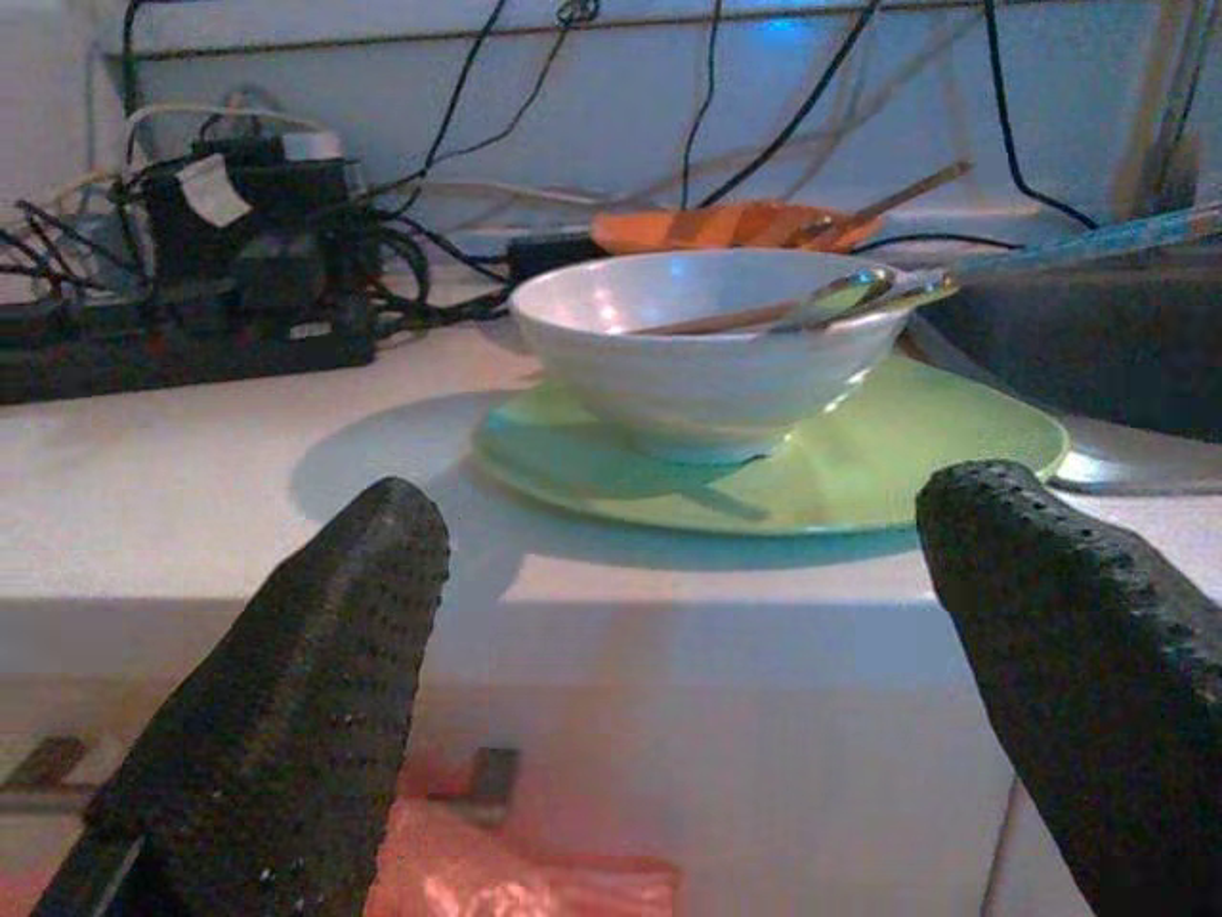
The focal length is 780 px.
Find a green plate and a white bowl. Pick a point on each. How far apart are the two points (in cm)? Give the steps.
Green plate: pixel (850, 469), depth ≈ 30.2 cm
White bowl: pixel (715, 400), depth ≈ 27.0 cm
Gap across the image ≈ 6.2 cm
Depth gap = 30.2 − 27.0 = 3.2 cm
Straight-line distance = √(gap across the image² + depth gap²) = √(6.2² + 3.2²) = 7.0 cm
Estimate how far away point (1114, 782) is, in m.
0.064
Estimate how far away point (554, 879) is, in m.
0.276
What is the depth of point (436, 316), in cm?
55.9
